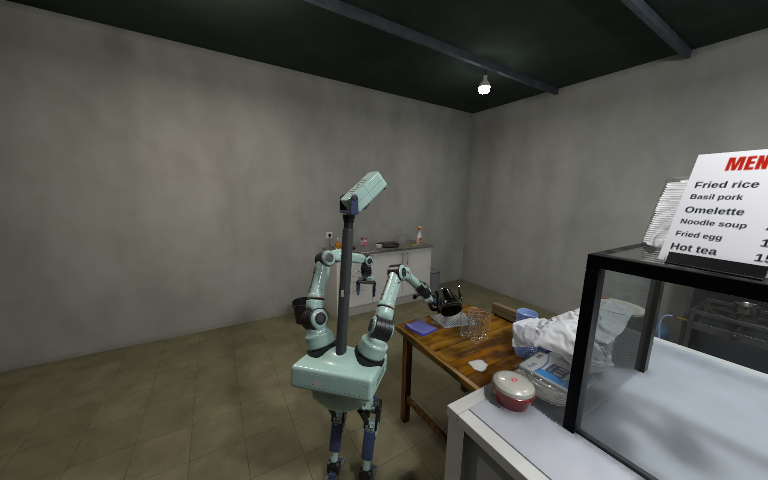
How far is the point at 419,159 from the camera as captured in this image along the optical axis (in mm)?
4370

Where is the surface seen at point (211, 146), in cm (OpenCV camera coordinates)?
(-183.4, -99.4, 293.5)

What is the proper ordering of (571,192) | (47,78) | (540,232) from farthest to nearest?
(540,232) → (571,192) → (47,78)

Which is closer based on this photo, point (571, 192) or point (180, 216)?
point (180, 216)

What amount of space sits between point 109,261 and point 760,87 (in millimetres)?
5983

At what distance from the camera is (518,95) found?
389.8 cm

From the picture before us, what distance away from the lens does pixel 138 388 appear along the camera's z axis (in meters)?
2.237

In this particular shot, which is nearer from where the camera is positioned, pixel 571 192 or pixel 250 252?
pixel 250 252

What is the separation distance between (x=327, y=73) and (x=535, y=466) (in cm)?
381.7

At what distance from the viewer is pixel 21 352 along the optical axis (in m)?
2.445

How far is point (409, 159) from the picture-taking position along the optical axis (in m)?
4.271

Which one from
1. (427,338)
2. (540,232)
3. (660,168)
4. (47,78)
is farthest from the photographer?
(540,232)

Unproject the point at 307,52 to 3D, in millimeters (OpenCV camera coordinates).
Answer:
(-780, -1912, 2816)

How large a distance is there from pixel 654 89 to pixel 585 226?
5.049 feet

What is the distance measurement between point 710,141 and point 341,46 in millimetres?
3575

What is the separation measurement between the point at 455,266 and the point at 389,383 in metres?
3.187

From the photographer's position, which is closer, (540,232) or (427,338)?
(427,338)

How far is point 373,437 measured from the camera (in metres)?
1.523

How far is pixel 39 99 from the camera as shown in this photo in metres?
2.278

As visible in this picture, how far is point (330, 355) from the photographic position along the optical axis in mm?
1287

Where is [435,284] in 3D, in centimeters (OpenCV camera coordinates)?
(83.9, 72.5, 449.7)

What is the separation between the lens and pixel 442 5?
6.797 ft

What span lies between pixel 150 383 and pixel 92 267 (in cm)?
126.8
